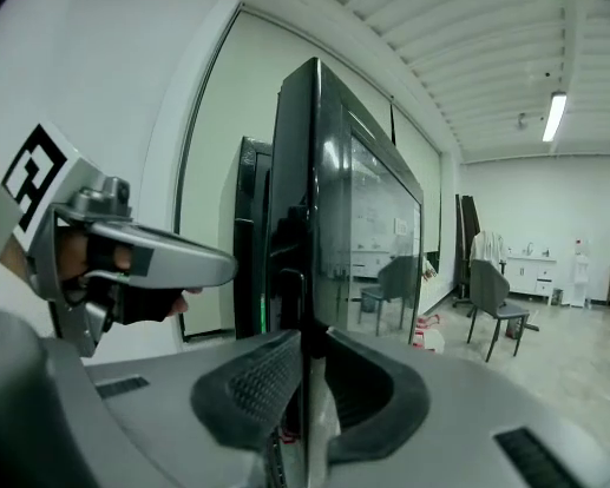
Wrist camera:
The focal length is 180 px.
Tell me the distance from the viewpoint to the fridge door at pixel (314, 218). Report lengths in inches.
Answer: 4.0 in
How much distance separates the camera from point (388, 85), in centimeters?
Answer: 148.6 cm
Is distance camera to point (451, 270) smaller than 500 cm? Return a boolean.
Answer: True
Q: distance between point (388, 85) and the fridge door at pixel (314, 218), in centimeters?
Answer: 245.1 cm
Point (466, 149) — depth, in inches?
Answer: 107.7 in
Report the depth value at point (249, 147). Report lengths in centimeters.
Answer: 20.7 cm
